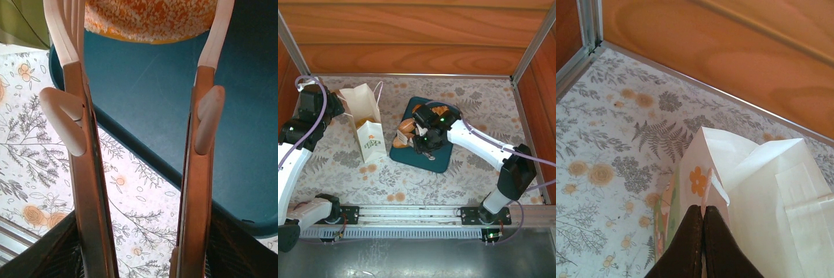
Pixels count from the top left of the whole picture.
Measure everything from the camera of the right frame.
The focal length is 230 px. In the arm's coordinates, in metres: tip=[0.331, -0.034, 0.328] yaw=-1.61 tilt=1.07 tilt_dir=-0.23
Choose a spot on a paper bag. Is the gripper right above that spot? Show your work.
Paper bag: pixel (772, 203)
Where the gripper would land: (636, 265)
Gap right in the image: about 0.121 m
Gap up in the image: about 0.051 m
Image right, in the arm's axes = (cos(yaw), sin(yaw)) = (cos(-1.61), sin(-1.61)) = (-0.039, -0.999)
Image up, in the arm's axes = (-sin(yaw), cos(yaw)) = (0.999, -0.039)
Move = gap right * image right + gap up * image up = 0.121 * (-0.039, -0.999) + 0.051 * (0.999, -0.039) = (0.046, -0.123) m
New position = tip + move = (0.331, -0.034) + (0.046, -0.123) = (0.377, -0.157) m
Length of the move = sqrt(0.046^2 + (-0.123)^2) = 0.131 m
Lined up (within 0.02 m)? 0.131 >= 0.02, so no
